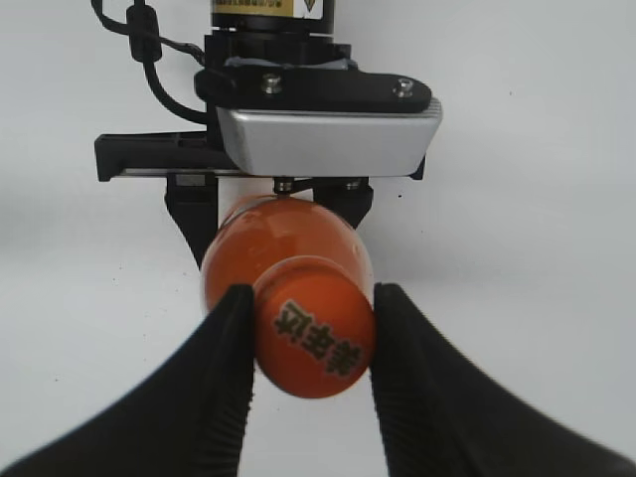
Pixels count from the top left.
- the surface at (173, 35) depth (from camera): 12.8 inches
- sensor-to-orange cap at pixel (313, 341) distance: 4.2 inches
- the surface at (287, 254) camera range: 5.4 inches
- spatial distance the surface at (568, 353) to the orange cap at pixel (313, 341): 13.8 inches
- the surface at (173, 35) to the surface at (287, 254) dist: 9.7 inches
